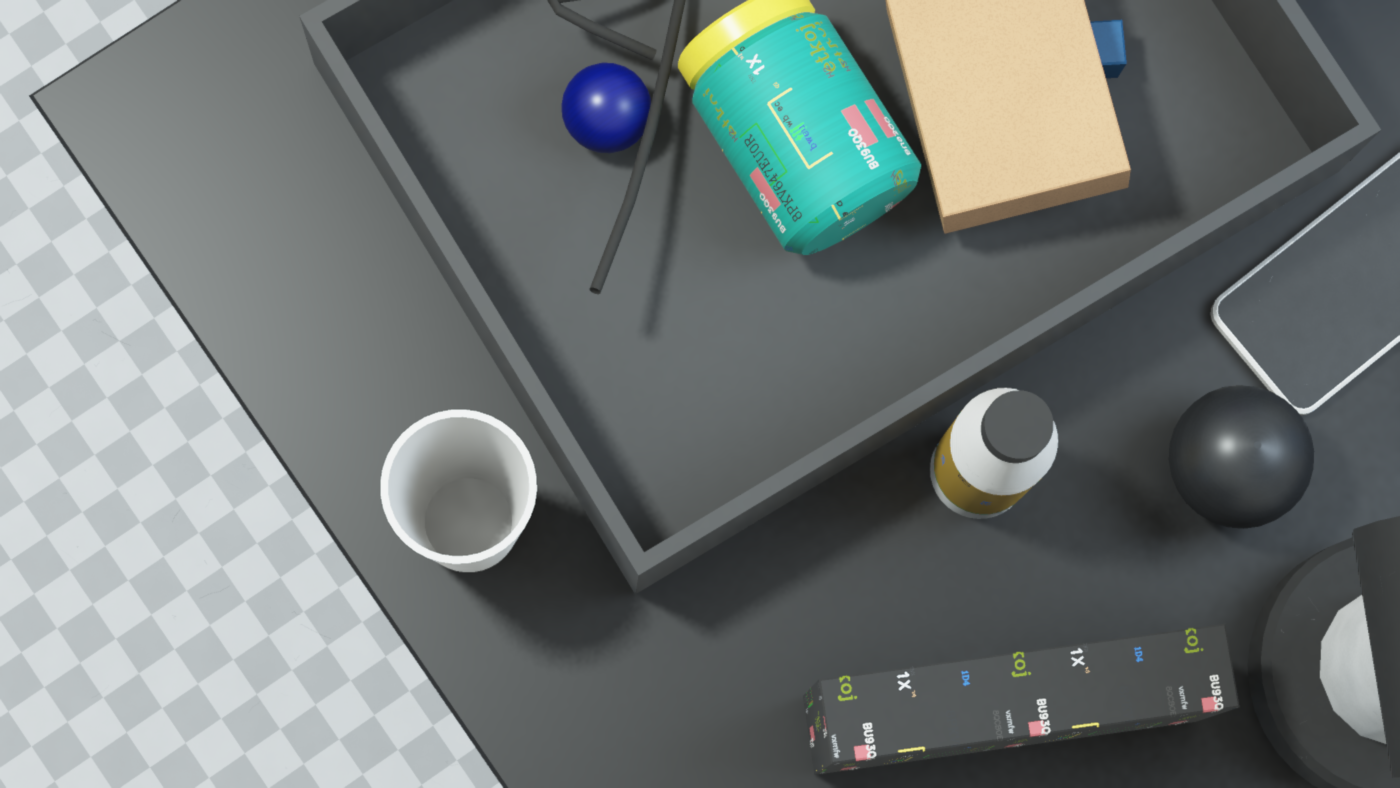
Tell me how far into the scene the ball seen at <606, 107> sits, measured from the camera. I need it in centimeters.
Answer:
135
At what distance from the camera does the box seen at <1019, 699> appear in centimeters?
Answer:
126
Taking depth into account, what's the distance between the box seen at <1019, 699> and the jar seen at <798, 122> in centimeters?
Answer:
28
Compute the depth of the cup seen at <459, 489> in camera coordinates. I need it in centimeters.
Answer:
136
I need to know if the jar seen at <798, 122> is closer than 200cm to the camera. (Y/N)
Answer:
Y
Work out how far the point at <1394, 277> is from the camera's viewpoint. I need it in centimeters.
Answer:
139
